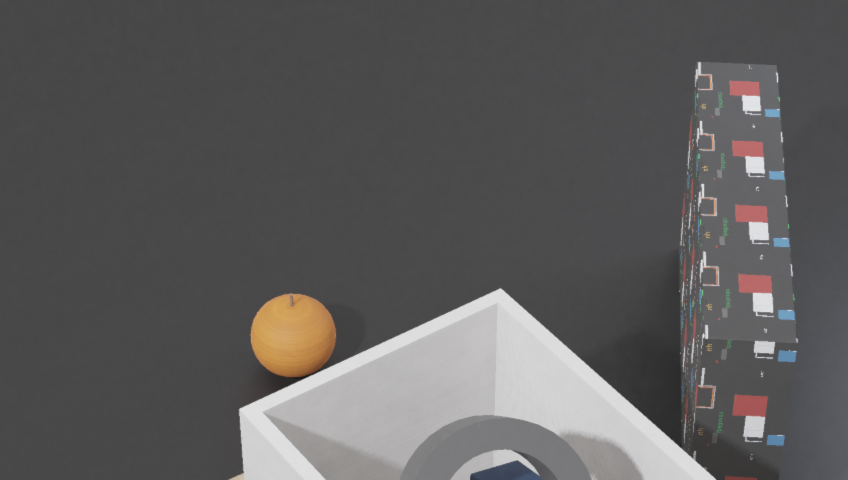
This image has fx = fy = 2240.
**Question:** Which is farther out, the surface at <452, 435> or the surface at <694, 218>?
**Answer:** The surface at <694, 218>

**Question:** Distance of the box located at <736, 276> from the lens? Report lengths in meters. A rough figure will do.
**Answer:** 1.5 m

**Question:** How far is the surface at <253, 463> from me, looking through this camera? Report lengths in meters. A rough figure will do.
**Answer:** 1.4 m

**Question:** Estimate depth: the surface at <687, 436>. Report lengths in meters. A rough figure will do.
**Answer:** 1.5 m

